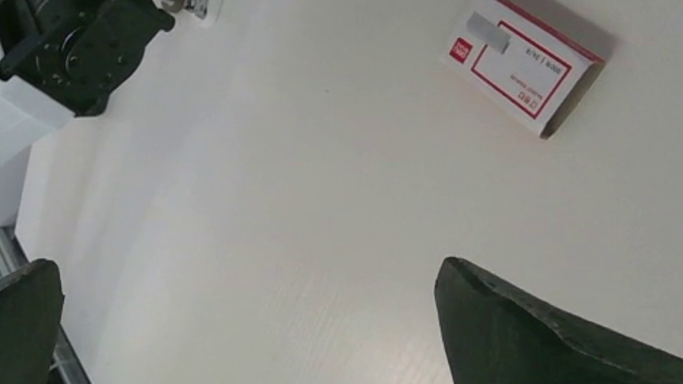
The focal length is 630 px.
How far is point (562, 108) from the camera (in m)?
0.278
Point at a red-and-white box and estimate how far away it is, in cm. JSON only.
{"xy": [510, 51], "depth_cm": 28.6}
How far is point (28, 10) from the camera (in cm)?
32.7
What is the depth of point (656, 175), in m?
0.250
